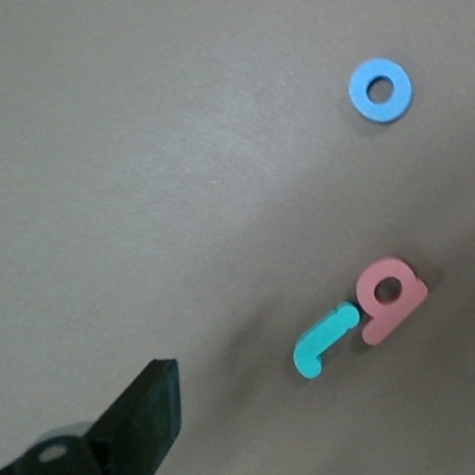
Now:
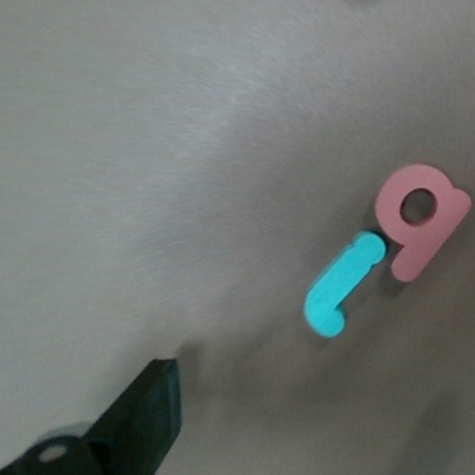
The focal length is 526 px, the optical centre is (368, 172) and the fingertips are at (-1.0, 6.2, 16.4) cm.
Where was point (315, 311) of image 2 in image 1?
[301, 358]
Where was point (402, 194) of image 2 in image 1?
[377, 279]
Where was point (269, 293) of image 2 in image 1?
[267, 341]
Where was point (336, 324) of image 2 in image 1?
[315, 369]
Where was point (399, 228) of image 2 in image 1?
[372, 304]
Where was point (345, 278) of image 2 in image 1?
[326, 336]
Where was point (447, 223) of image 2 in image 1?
[407, 305]
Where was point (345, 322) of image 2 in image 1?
[323, 369]
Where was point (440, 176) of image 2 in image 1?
[407, 269]
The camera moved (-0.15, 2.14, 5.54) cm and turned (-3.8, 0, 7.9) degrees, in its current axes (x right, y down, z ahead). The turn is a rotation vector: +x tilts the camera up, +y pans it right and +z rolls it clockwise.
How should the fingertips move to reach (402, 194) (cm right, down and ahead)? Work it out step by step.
Same point in image 1: (377, 279)
Lens distortion: small
With the camera's turn undone = (377, 279) rotated by (3.8, 0, -7.9) degrees = (389, 241)
Shift in y = 241 − 194 = 47 px
Pixels from centre = 241 − 172 = 69 px
Depth = (focal length × move down − pixels from centre × move ahead) ÷ shift = (526 × 2.14 − 69 × 5.54) ÷ 47 = (1125.64 − 382.26) ÷ 47 = 743.38 ÷ 47 = 15.8 cm
Right of the camera = (x − centre x) × depth ÷ focal length = (402 − 368) × 15.8 ÷ 526 = 1.0 cm
Down from the camera = (y − centre y) × depth ÷ focal length = (194 − 172) × 15.8 ÷ 526 = 0.7 cm
Offset = (right, down, depth) − fingertips = (1.0, 0.7, 15.8) − (-1.0, 6.2, 16.4) = (2.0, -5.5, -0.6) cm
Would the fingertips close on that exact spot? no
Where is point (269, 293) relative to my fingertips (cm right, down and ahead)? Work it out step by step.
Same point in image 1: (267, 341)
Lens distortion: small
With the camera's turn undone = (267, 341) rotated by (3.8, 0, -7.9) degrees = (290, 315)
Shift in y = 315 − 293 = 22 px
Pixels from centre = 315 − 172 = 143 px
Depth = (focal length × move down − pixels from centre × move ahead) ÷ shift = (526 × 2.14 − 143 × 5.54) ÷ 22 = (1125.64 − 792.22) ÷ 22 = 333.42 ÷ 22 = 15.2 cm
Right of the camera = (x − centre x) × depth ÷ focal length = (269 − 368) × 15.2 ÷ 526 = -2.9 cm
Down from the camera = (y − centre y) × depth ÷ focal length = (293 − 172) × 15.2 ÷ 526 = 3.5 cm
Offset = (right, down, depth) − fingertips = (-2.9, 3.5, 15.2) − (-1.0, 6.2, 16.4) = (-1.9, -2.7, -1.2) cm
Would the fingertips close on that exact spot? no
